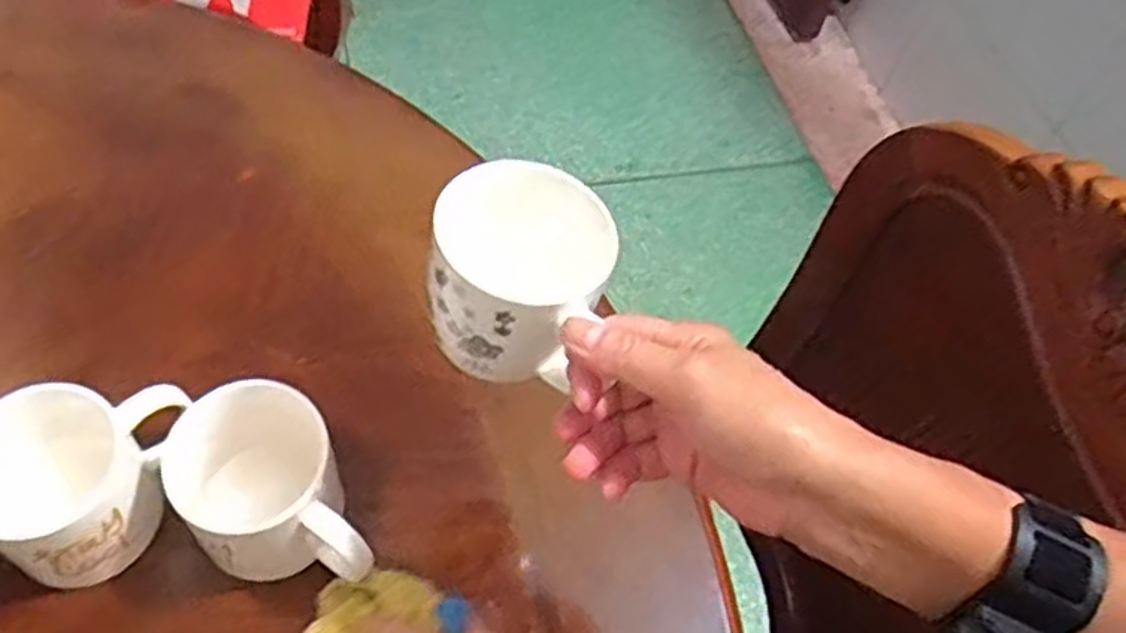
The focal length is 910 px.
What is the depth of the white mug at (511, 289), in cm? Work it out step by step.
Edges: (523, 159), (523, 381)
Real span ≈ 10.5 cm
Span in pixels = 381 - 159 = 222 px
Distance = focal length * real span / span in pixels = 910 * 10.5 / 222 = 43.0 cm
